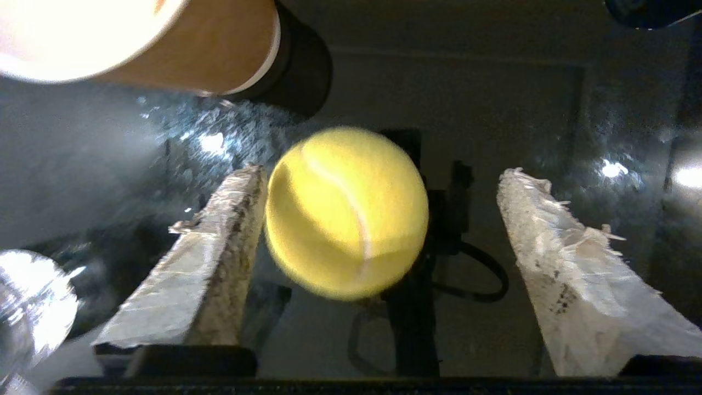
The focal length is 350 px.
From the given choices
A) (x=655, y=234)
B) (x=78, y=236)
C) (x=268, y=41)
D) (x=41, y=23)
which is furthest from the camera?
(x=78, y=236)

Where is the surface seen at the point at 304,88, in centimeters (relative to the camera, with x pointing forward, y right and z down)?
(17.8, -2.4, -5.7)

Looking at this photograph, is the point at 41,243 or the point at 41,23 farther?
the point at 41,243

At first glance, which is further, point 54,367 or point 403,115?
point 54,367

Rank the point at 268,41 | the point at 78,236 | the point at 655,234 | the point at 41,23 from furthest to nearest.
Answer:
the point at 78,236, the point at 655,234, the point at 268,41, the point at 41,23

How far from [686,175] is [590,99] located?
0.058 meters

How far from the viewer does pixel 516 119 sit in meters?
0.169

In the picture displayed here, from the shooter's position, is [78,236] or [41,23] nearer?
[41,23]

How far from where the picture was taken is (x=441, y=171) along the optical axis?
176 mm

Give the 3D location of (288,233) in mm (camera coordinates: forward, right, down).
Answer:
(133, -24, 12)

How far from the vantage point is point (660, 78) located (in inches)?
6.32

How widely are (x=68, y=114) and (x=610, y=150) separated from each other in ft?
0.927

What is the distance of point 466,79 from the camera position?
170mm

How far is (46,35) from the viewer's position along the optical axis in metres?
0.092

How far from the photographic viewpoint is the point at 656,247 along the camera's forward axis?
168mm

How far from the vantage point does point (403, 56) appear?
0.564 feet

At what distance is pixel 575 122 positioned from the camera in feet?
0.546

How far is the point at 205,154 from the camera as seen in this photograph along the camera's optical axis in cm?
18.7

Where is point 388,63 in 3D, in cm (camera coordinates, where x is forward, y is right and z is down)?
(17.3, 1.9, -6.7)

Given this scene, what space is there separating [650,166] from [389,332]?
151mm

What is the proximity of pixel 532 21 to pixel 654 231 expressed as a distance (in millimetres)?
117

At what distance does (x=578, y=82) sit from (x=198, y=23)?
165 mm

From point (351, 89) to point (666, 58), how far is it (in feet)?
0.479
